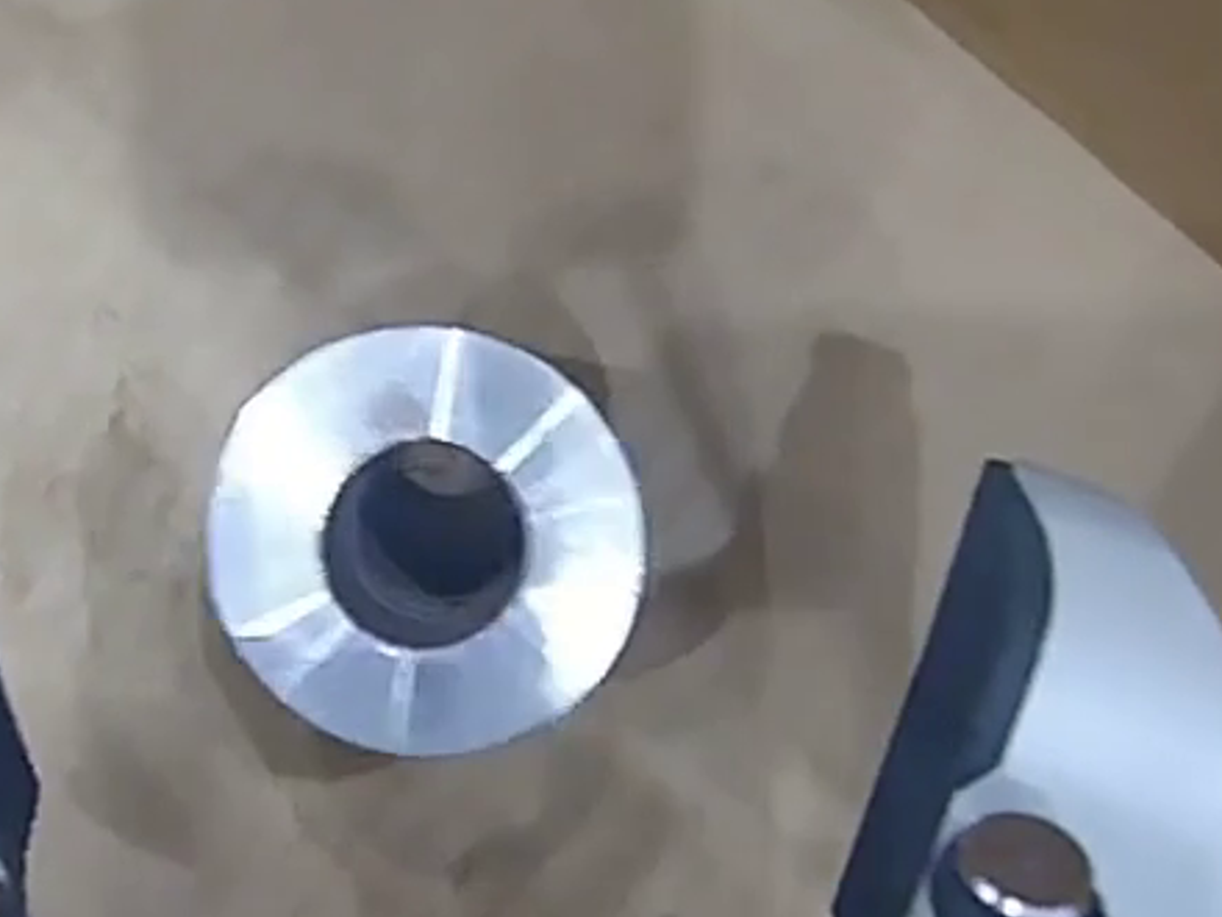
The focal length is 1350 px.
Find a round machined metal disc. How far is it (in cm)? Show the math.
Pixel: (423, 512)
Opposite edges: (206, 540), (645, 540)
Size in pixels = 645 - 206 = 439 px
True size ~ 3.9 cm
Depth = focal length * true size / size in pixels = 1350 * 3.9 / 439 = 12.0 cm
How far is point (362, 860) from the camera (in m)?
0.173
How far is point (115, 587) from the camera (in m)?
0.170
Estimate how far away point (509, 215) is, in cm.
16.3
